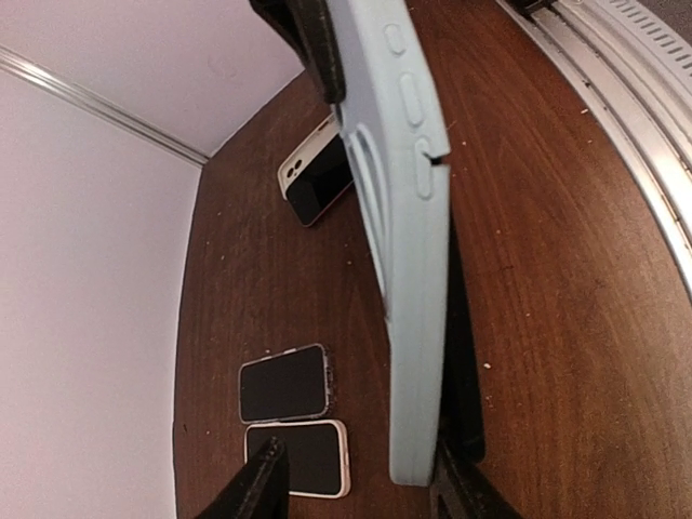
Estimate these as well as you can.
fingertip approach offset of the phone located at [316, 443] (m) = 0.16
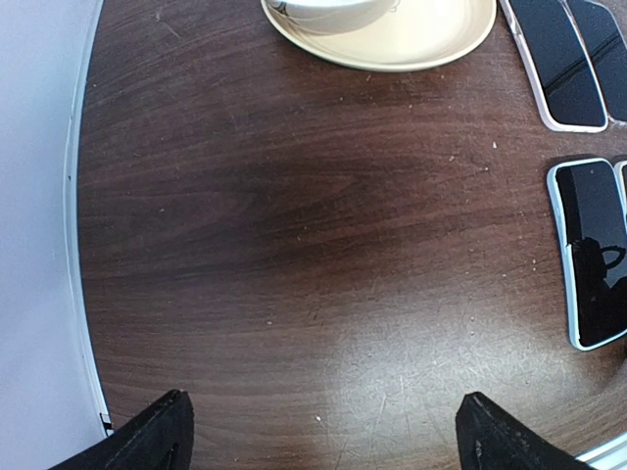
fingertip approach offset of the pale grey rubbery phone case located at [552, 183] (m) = 0.15
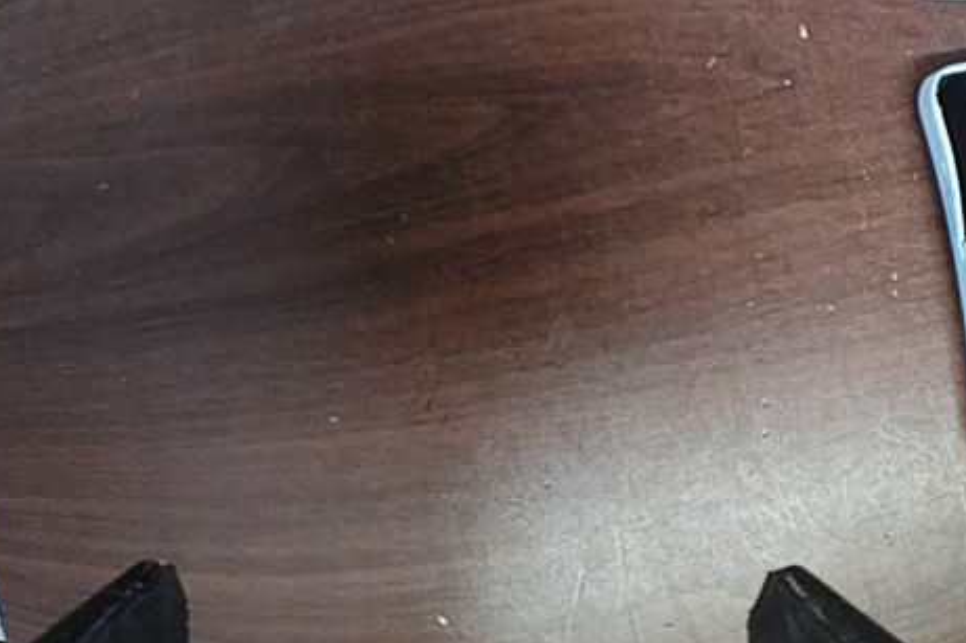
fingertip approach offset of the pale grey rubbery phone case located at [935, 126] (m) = 0.15
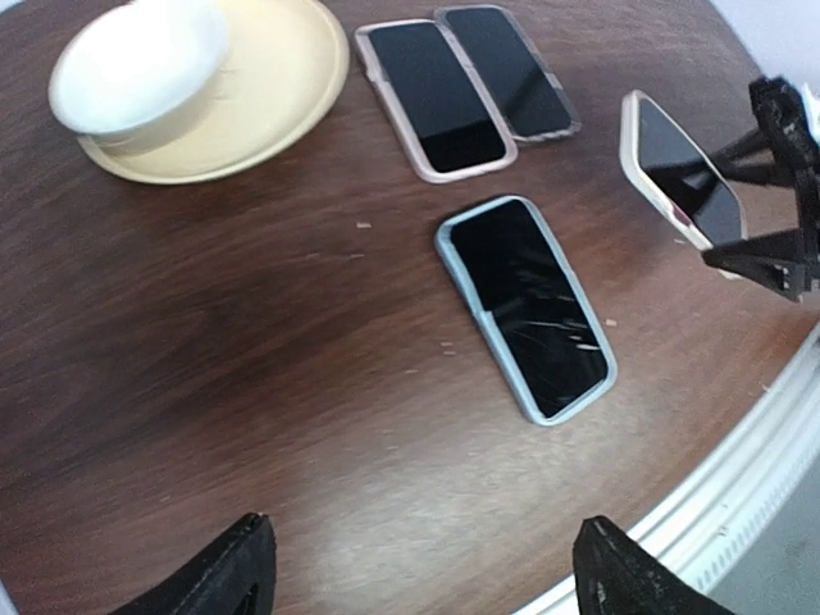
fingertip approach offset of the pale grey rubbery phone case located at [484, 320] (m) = 0.18
